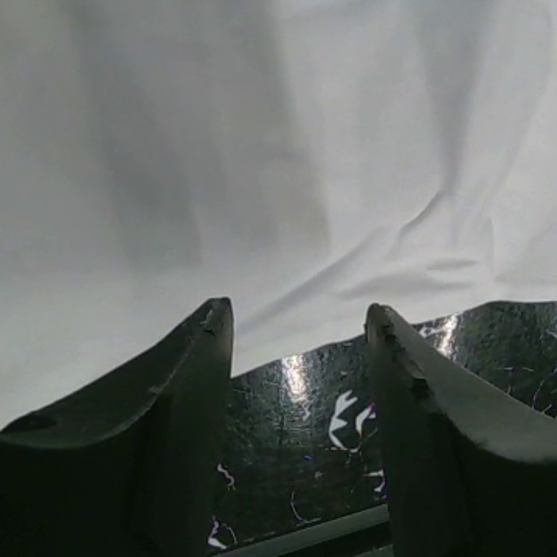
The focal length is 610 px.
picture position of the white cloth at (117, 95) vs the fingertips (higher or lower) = Higher
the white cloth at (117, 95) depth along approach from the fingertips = 2.7 cm
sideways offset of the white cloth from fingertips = Left by 4.0 cm
